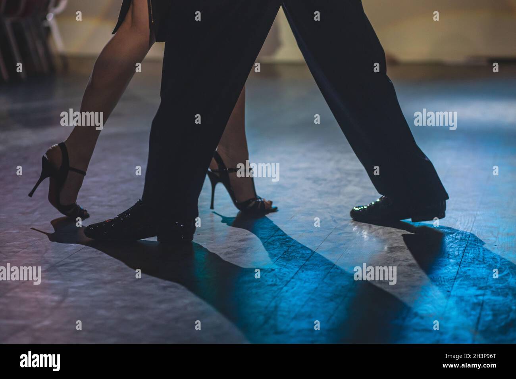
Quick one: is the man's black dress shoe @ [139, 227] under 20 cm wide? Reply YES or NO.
YES
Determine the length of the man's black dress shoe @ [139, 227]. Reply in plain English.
About 28 cm.
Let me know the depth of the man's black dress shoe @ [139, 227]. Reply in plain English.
Around 269 cm.
